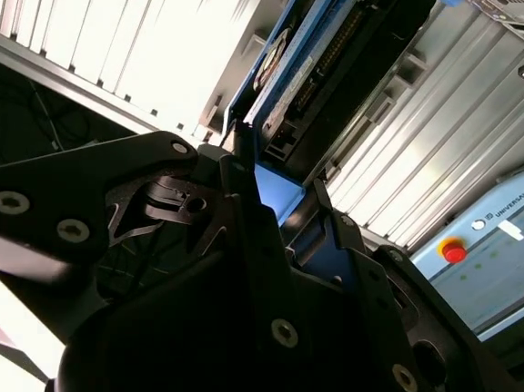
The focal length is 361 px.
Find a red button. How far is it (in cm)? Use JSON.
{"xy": [452, 251], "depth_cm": 50.4}
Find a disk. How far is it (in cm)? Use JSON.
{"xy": [314, 72], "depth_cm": 12.8}
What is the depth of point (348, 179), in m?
0.517
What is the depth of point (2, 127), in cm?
139.1
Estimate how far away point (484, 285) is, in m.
0.558
